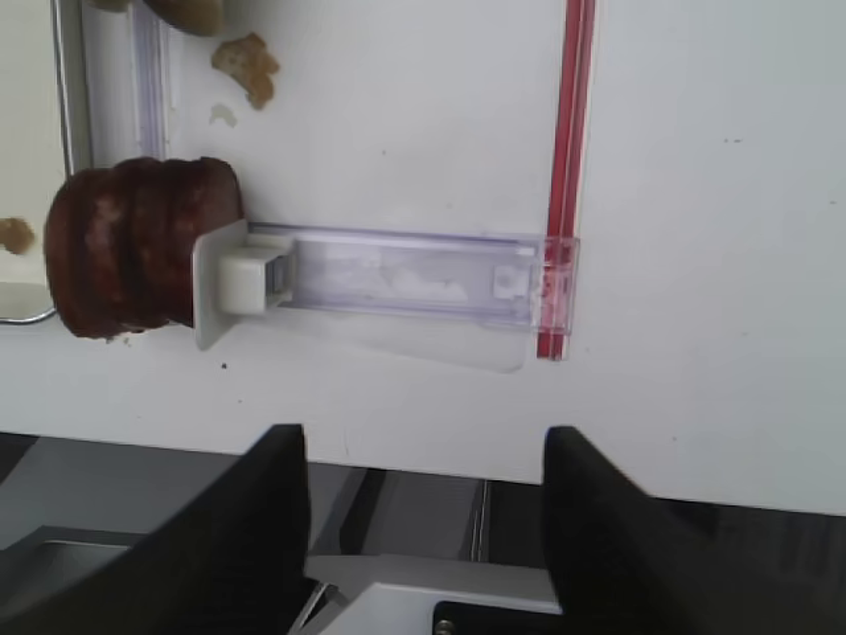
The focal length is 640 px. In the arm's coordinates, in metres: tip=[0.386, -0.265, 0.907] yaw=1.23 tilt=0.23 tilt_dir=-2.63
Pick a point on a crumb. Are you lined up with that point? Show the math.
Crumb: at (245, 60)
Spot straight below the gripper: (484, 299)
Offset right in the picture ≈ -0.093 m
Offset up in the picture ≈ 0.090 m
Picture right, in the arm's axes = (cos(yaw), sin(yaw)) = (cos(1.23), sin(1.23)) = (0.334, 0.942)
Picture up, in the arm's axes = (-sin(yaw), cos(yaw)) = (-0.942, 0.334)
Move = offset right * picture right + offset up * picture up = -0.093 * (0.334, 0.942) + 0.090 * (-0.942, 0.334) = (-0.116, -0.058) m
Goal = tip + move = (0.386, -0.265) + (-0.116, -0.058) = (0.270, -0.323) m
Length of the move = sqrt((-0.116)^2 + (-0.058)^2) = 0.130 m
Lined up (within 0.02 m)? 0.130 >= 0.02, so no
